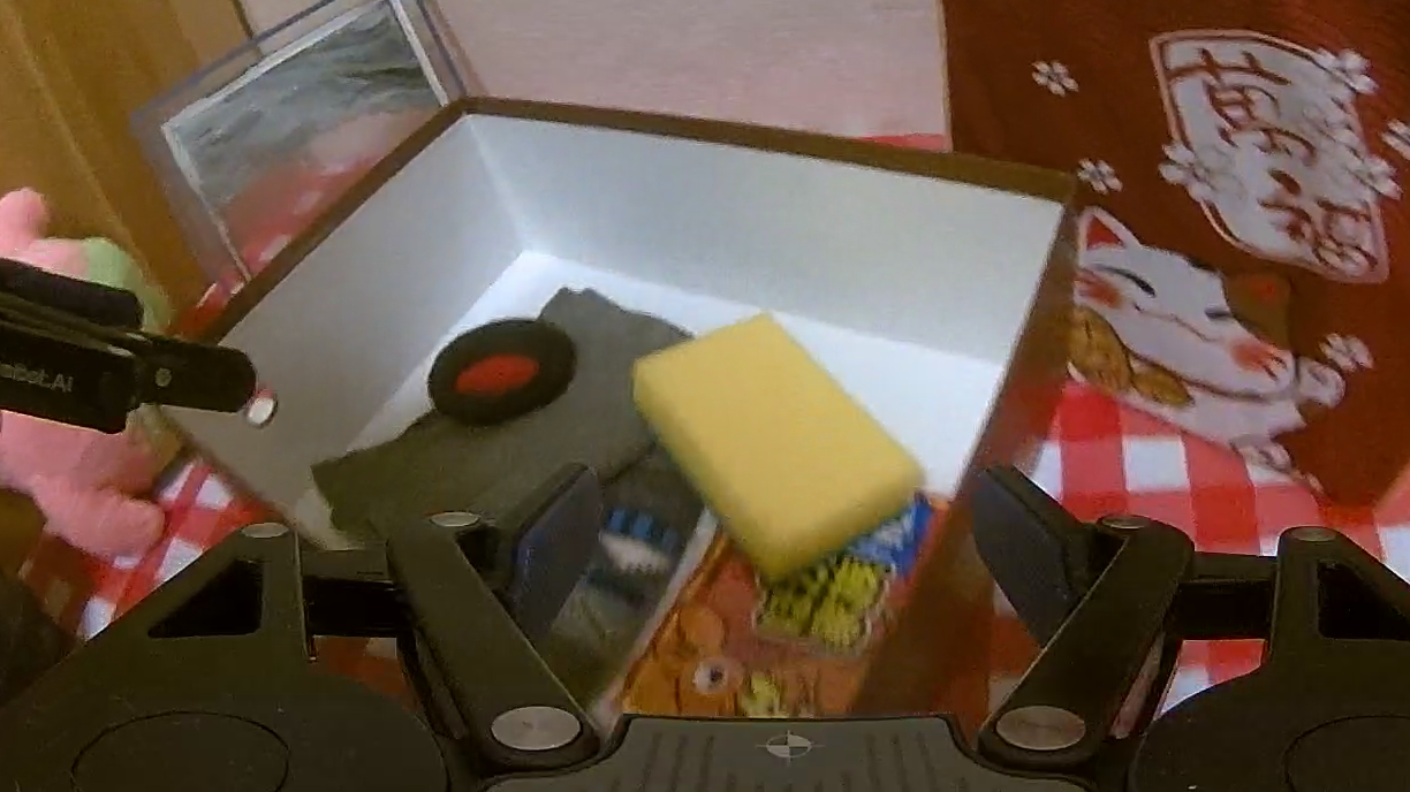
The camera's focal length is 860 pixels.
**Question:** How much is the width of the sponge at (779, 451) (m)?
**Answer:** 0.073 metres

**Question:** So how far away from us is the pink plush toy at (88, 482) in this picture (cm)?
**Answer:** 36.4 centimetres

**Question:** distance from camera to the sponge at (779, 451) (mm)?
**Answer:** 337 millimetres

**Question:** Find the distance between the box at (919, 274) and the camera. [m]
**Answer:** 0.387 metres

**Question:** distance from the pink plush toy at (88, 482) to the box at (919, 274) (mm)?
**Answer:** 478 millimetres

